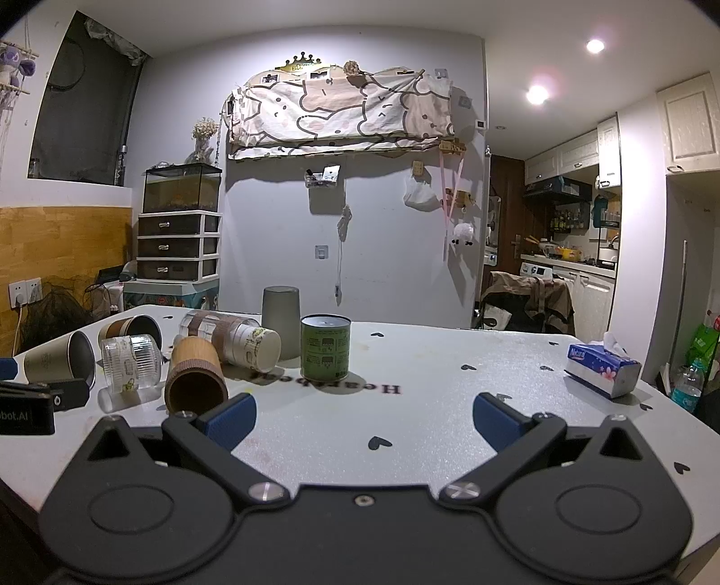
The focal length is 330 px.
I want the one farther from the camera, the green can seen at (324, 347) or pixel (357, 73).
pixel (357, 73)
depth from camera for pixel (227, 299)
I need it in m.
1.438 m
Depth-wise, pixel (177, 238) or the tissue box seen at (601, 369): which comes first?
the tissue box seen at (601, 369)
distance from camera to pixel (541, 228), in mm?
3267 mm
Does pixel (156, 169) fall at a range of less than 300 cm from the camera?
yes
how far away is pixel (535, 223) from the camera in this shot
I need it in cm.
326.8 cm
